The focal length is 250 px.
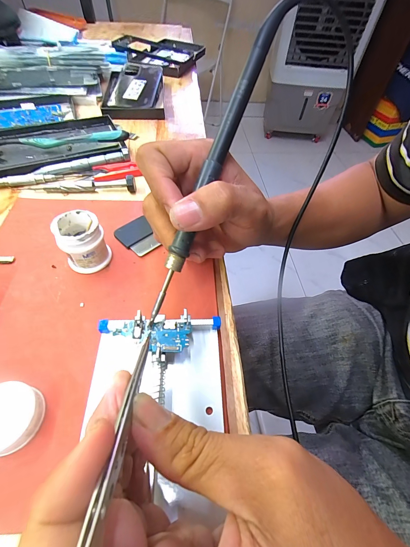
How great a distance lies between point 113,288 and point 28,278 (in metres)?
0.07

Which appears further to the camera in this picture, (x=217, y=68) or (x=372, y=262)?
(x=217, y=68)

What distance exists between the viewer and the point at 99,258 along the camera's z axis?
0.20 meters

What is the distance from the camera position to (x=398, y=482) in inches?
9.83

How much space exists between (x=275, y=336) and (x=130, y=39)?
0.64 metres

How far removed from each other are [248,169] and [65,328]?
1750 mm

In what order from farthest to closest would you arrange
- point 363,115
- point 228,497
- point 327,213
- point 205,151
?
point 363,115, point 327,213, point 205,151, point 228,497

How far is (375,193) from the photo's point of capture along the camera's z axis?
299 mm

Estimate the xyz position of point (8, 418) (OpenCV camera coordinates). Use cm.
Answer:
(-10.5, 7.8, 13.6)

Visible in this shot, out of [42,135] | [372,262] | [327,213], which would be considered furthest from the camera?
[372,262]

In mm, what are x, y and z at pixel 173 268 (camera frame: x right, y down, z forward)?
(-19, -3, 158)

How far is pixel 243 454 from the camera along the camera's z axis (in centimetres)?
8.9

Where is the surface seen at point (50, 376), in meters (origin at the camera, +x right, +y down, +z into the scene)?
(-0.098, 0.065, 0.160)

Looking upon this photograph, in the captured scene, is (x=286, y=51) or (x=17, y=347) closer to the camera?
(x=17, y=347)

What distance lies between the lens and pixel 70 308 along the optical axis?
19.0 cm

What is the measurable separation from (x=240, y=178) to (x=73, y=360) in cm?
16.6

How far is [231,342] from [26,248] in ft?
0.63

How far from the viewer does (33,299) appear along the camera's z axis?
19.2 cm

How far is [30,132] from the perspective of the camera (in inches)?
13.12

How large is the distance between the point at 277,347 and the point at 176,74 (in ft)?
1.80

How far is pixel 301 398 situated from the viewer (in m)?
0.33

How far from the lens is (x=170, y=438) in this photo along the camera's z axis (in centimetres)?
9.8

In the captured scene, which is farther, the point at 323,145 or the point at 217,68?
the point at 323,145
